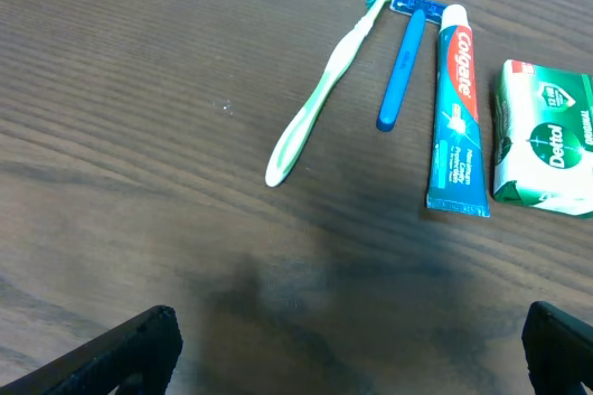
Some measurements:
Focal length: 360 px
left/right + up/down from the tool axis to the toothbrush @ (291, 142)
Shift 2.6 centimetres left and 1.3 centimetres up.
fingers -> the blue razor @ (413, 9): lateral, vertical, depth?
To get to the blue razor @ (413, 9): 4.9 centimetres right, 7.7 centimetres up and 21.1 centimetres forward.
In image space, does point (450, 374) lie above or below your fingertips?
In the 2D image, point (450, 374) is below the fingertips.
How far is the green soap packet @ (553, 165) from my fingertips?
Close to 14.6 centimetres.
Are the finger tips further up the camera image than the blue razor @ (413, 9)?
No.
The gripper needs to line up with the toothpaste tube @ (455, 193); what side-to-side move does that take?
From here, 5.9 centimetres right.
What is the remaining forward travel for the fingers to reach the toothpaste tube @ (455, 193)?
9.9 centimetres in the pointing direction.
